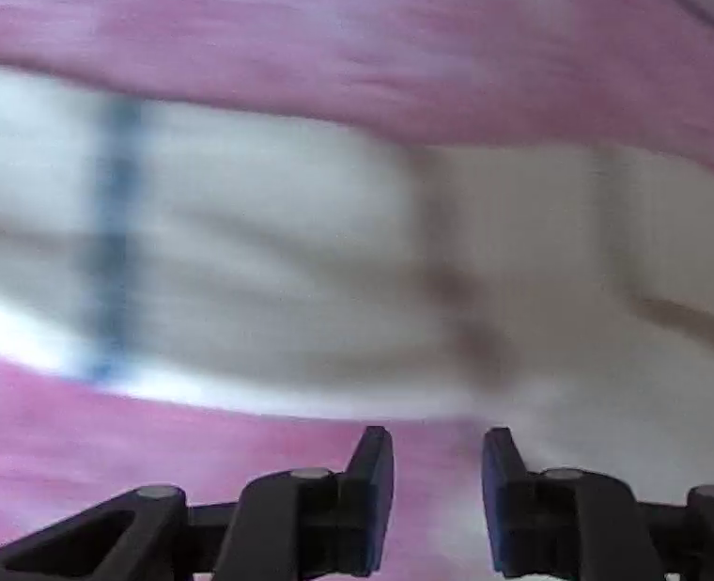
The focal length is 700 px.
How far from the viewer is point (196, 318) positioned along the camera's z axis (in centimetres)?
25.4

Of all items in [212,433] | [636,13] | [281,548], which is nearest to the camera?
[281,548]

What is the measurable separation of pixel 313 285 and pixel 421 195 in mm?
67

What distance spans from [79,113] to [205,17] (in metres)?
0.079

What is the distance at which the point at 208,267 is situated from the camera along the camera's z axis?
0.863ft

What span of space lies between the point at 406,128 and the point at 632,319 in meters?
0.138

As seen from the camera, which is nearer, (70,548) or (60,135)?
(70,548)

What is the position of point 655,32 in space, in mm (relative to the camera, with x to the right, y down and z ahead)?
(186, -165, 397)

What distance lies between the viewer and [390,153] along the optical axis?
308 millimetres

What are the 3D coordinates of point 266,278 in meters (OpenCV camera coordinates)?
(-0.035, -0.004, 0.269)

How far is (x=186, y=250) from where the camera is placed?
10.36 inches

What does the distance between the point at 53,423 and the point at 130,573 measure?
16.6 cm

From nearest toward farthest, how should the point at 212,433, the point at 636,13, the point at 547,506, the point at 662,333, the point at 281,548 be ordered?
the point at 281,548, the point at 547,506, the point at 212,433, the point at 662,333, the point at 636,13

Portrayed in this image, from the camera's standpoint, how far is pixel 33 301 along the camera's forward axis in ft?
0.773

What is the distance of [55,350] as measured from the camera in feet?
0.761

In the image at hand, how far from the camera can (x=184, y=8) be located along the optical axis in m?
0.306

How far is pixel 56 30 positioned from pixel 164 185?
96mm

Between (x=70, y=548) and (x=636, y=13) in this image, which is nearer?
(x=70, y=548)

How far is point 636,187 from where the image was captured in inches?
13.45

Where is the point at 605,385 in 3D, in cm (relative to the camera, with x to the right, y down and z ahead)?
(10.7, 4.2, 29.1)

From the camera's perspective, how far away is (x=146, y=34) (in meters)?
0.294

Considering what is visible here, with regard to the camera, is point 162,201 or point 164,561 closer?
point 164,561

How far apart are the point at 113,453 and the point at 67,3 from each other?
0.203 m
